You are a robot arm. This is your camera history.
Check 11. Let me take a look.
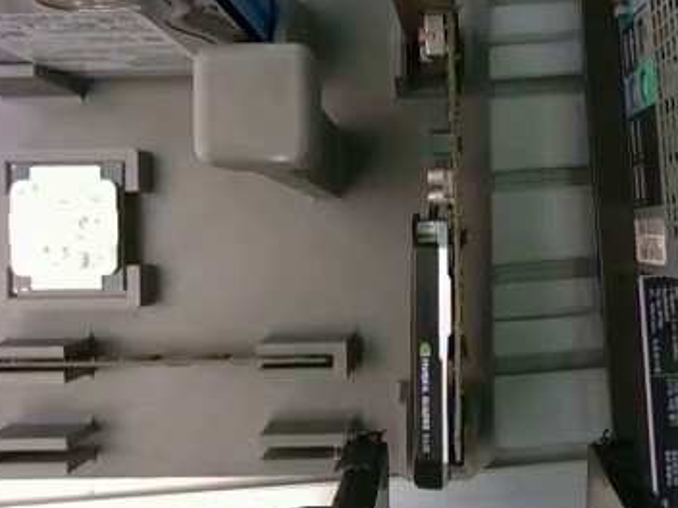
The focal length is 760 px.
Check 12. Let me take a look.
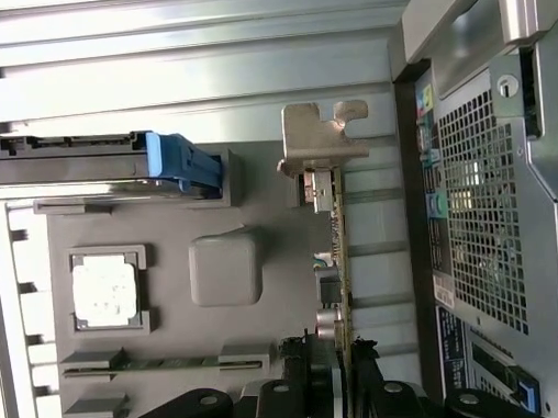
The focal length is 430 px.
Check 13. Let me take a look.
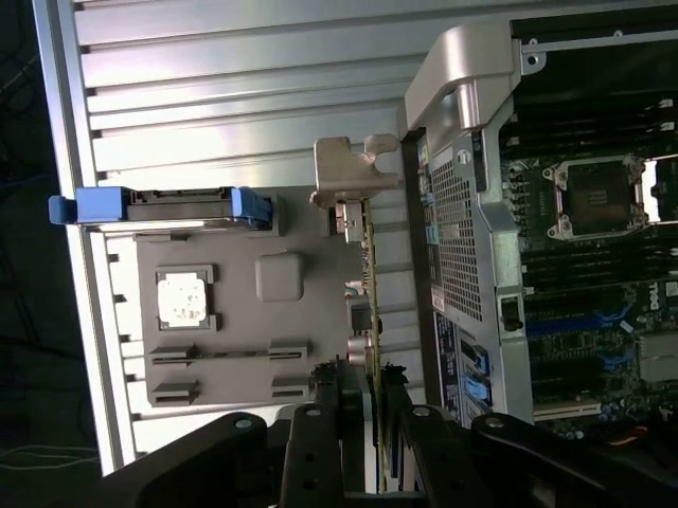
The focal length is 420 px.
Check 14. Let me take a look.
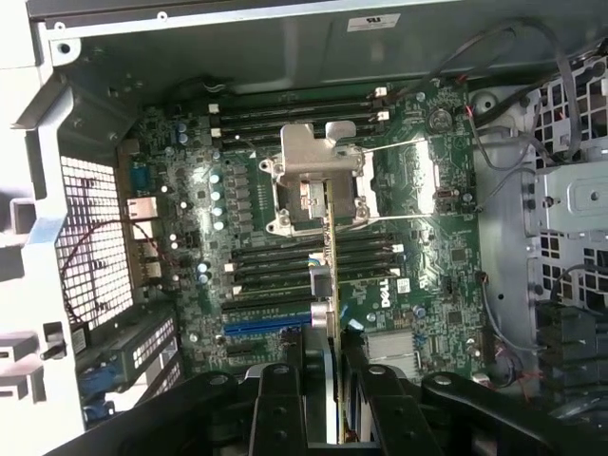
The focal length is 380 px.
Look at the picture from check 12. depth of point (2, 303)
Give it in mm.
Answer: 333 millimetres
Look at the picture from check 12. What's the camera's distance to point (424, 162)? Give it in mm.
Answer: 295 millimetres
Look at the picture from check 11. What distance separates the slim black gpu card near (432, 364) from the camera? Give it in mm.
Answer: 247 millimetres
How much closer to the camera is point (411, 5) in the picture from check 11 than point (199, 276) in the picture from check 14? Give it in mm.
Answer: 99 millimetres
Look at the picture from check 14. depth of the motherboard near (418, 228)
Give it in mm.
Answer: 342 millimetres
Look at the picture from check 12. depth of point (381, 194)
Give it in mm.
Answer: 320 millimetres
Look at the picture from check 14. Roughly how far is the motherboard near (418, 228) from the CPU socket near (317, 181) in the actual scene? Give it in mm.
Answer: 225 millimetres
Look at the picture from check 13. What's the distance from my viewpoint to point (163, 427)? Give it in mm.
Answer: 416 millimetres
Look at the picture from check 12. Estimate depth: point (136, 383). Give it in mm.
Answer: 323 millimetres
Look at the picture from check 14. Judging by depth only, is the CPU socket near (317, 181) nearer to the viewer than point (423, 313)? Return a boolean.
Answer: True
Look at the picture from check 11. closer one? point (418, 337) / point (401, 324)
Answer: Point (418, 337)
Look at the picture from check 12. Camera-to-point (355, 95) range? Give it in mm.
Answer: 319 millimetres
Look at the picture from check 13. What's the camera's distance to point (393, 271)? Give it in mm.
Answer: 410 millimetres
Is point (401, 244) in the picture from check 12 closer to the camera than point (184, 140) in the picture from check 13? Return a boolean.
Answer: True
